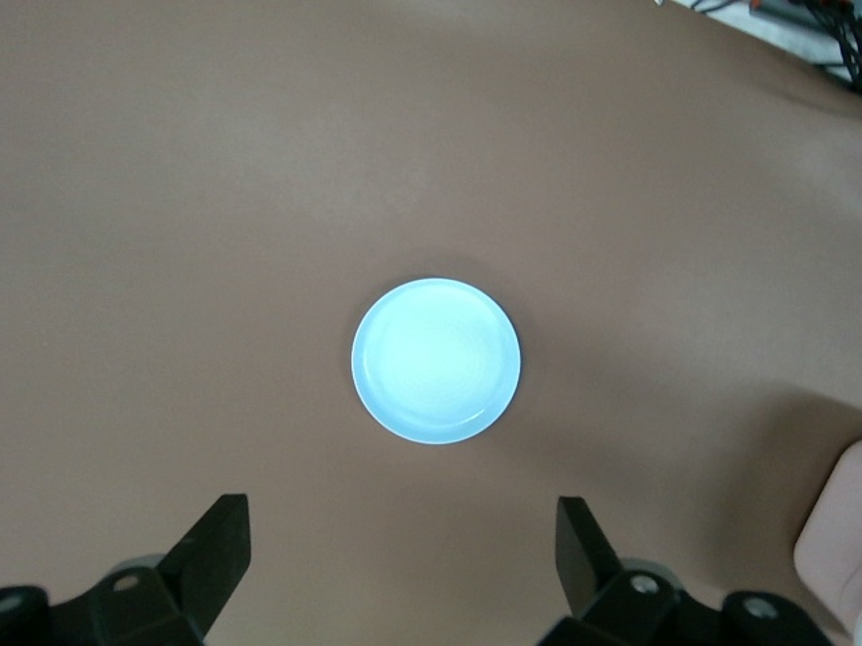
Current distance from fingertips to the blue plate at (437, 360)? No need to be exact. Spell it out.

Forty-three centimetres.

